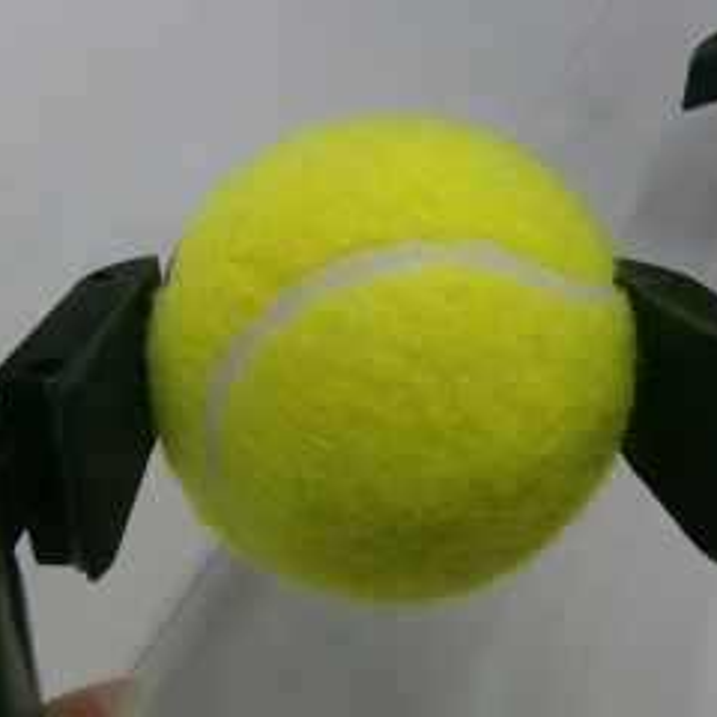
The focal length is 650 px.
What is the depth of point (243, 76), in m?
0.24
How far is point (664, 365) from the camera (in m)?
0.09
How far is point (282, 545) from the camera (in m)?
0.09
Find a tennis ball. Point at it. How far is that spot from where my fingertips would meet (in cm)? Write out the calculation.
Where the fingertips would meet: at (366, 330), depth ≈ 10.8 cm
Tennis ball: at (392, 351), depth ≈ 7.6 cm
Ahead = object depth - fingertip depth = 7.6 - 10.8 = -3.2 cm
Right of the fingertips ≈ 0.2 cm
Down from the fingertips ≈ 0.4 cm
Distance = √(ahead² + right² + down²) = √((-3.2)² + 0.2² + 0.4²) = 3.2 cm
